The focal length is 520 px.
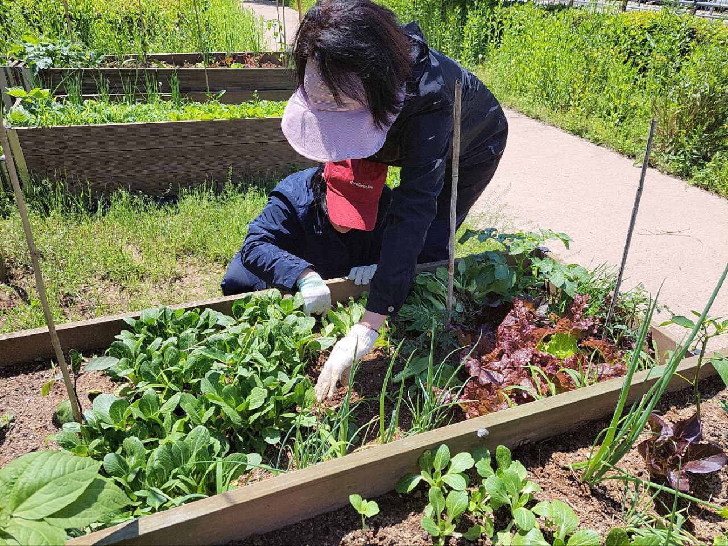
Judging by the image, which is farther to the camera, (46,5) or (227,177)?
(46,5)

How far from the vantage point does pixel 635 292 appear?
2.01 m

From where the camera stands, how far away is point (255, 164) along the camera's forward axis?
3971 mm

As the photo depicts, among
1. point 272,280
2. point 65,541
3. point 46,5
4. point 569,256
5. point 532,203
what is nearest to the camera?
point 65,541

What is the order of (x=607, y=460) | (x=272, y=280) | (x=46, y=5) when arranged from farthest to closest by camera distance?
(x=46, y=5) → (x=272, y=280) → (x=607, y=460)

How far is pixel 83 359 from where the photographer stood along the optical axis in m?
1.73

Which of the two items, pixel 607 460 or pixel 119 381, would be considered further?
pixel 119 381

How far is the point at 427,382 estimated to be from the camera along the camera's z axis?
1442 mm

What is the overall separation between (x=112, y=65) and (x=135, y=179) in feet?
7.11

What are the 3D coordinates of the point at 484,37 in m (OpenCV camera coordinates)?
(1.87, -3.64, 8.00)

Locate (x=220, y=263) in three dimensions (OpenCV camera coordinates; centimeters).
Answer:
(-85, -6, 307)

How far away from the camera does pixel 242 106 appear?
4141mm

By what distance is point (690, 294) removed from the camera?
2943 mm

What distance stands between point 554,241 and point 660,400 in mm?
2148

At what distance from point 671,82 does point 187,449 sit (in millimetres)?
5977

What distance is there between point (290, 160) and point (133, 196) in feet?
3.88

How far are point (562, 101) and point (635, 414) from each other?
5875mm

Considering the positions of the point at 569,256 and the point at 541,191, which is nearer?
the point at 569,256

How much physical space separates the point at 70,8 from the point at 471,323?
6759 mm

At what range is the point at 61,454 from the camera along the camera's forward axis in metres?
1.01

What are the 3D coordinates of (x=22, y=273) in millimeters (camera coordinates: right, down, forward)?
(-1813, 2, 2746)

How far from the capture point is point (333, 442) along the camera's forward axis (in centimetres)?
136

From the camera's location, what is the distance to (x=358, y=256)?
243 cm
